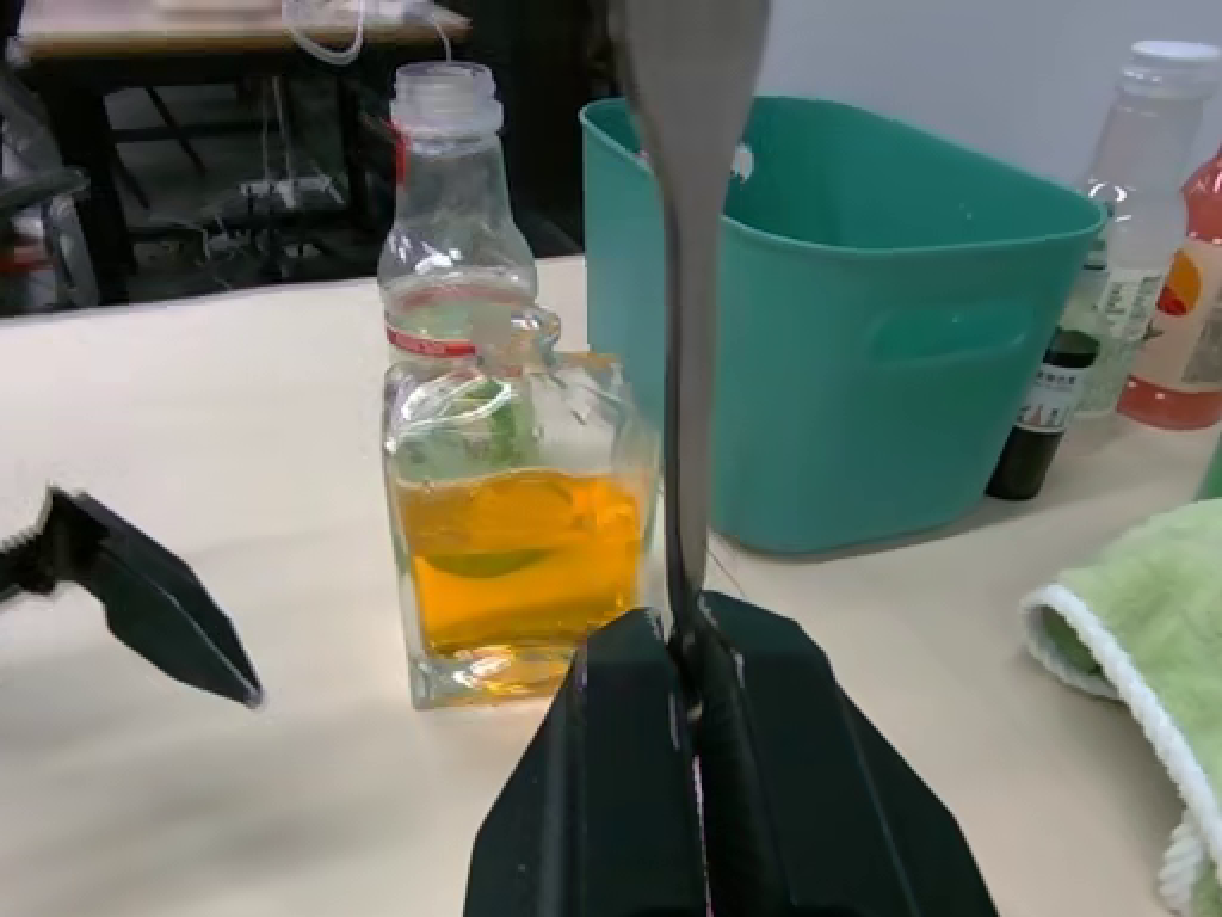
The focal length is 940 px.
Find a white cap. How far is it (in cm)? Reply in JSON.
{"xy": [440, 101], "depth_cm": 32.6}
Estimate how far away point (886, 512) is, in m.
0.418
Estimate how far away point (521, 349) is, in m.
0.288
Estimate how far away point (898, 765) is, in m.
0.070
